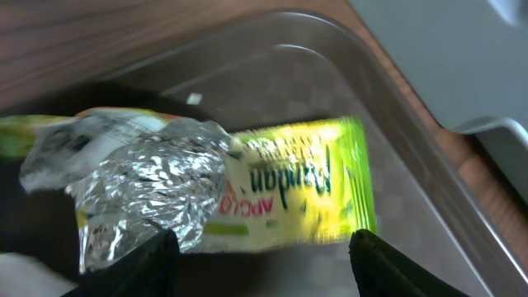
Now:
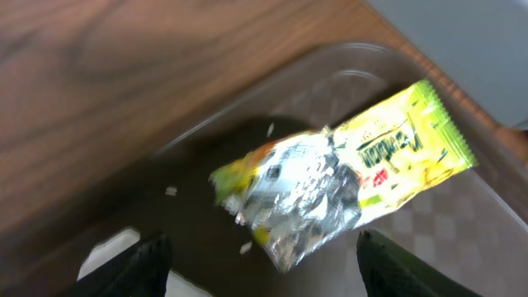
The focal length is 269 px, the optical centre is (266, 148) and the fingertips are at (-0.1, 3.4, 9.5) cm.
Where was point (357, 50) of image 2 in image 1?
[307, 20]
